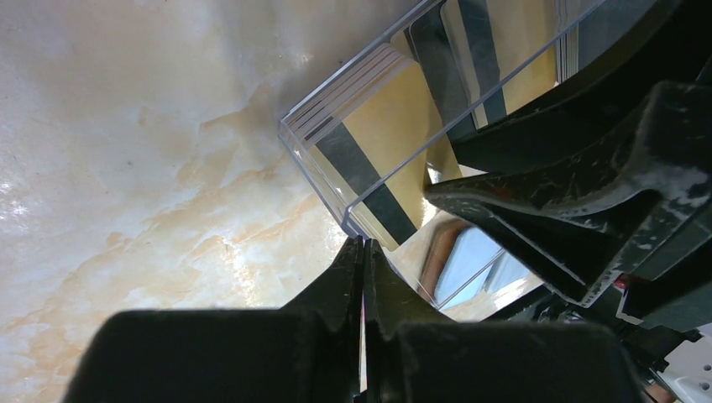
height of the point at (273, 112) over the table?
About 0.0 inches.
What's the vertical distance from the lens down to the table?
About 5.2 inches.
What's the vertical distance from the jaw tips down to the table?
About 1.6 inches.
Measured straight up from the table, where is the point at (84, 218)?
About 0.0 inches.
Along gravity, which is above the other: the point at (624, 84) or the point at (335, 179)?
The point at (624, 84).
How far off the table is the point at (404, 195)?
About 1.0 inches.
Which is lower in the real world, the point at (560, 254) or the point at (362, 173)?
The point at (362, 173).
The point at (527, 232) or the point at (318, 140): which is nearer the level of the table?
The point at (318, 140).
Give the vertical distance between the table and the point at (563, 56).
About 0.6 inches.
